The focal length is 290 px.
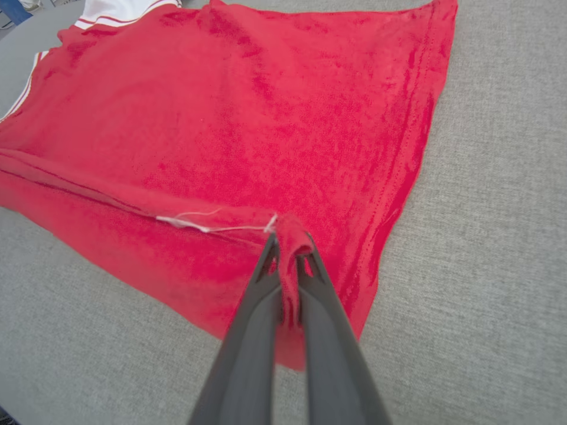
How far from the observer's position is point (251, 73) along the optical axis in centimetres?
22.5

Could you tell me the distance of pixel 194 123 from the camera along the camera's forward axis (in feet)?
0.713

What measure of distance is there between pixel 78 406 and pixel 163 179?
0.155m

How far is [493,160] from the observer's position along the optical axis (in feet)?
0.523

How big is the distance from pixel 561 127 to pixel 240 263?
0.195m

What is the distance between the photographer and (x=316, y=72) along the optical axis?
8.41 inches

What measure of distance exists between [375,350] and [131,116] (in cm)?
24.8

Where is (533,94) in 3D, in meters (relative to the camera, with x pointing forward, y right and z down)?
(0.171, 0.150, -0.071)

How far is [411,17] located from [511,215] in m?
0.157

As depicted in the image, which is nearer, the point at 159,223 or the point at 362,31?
the point at 159,223

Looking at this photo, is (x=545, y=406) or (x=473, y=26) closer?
(x=545, y=406)

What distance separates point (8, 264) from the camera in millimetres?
229

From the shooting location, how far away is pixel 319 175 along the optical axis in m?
0.178

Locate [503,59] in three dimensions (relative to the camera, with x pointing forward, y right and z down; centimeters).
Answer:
(18.7, 14.4, -10.0)

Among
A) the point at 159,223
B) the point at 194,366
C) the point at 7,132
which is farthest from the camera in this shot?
the point at 7,132

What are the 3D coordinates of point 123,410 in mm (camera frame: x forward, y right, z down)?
(166, -94, 117)

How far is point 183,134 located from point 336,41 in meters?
0.138

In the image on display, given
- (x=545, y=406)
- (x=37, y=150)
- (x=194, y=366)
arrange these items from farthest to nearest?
(x=37, y=150) > (x=194, y=366) > (x=545, y=406)

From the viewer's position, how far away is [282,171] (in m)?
0.184

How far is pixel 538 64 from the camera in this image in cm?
18.0

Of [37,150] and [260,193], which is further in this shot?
[37,150]

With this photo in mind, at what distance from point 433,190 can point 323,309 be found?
12.0 cm

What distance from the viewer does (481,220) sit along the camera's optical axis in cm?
14.9
